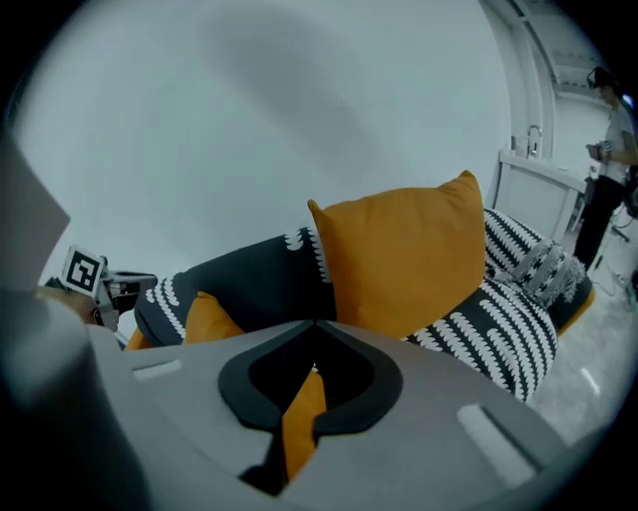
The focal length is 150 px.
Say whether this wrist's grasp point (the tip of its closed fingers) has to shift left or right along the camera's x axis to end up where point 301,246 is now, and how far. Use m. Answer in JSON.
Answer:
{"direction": "left", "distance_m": 0.041}

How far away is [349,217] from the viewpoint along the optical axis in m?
0.25

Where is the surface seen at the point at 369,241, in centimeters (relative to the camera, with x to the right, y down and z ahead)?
(8.7, -2.1, 25.4)

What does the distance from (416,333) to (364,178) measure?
452mm

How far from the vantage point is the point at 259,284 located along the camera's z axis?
1.355ft

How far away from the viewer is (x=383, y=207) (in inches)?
10.47

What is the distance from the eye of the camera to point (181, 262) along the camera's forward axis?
40.3cm

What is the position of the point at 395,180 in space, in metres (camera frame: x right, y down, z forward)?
(0.237, -0.228, 0.417)

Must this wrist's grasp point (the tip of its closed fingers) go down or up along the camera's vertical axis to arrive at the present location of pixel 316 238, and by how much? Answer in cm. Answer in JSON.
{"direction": "up", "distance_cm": 9.4}

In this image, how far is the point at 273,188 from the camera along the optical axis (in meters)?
0.37

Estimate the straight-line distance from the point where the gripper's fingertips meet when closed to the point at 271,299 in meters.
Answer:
0.36

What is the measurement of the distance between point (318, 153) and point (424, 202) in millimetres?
275

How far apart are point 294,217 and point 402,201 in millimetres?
278

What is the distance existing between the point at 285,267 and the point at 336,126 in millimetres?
397

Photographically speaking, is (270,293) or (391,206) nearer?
(391,206)

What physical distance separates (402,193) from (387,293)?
207mm

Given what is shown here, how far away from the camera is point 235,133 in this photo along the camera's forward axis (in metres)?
0.28

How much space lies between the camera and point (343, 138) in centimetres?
33.1

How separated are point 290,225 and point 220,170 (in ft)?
0.78

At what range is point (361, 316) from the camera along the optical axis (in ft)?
0.95

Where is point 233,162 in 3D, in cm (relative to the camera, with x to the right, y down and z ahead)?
(-21.0, -22.3, 30.9)

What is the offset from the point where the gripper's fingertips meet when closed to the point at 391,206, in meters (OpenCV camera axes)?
(0.145, -0.143, 0.160)

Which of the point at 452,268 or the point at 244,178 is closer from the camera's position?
the point at 452,268

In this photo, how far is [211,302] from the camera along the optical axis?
13.68 inches

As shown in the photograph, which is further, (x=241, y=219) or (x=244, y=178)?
(x=241, y=219)
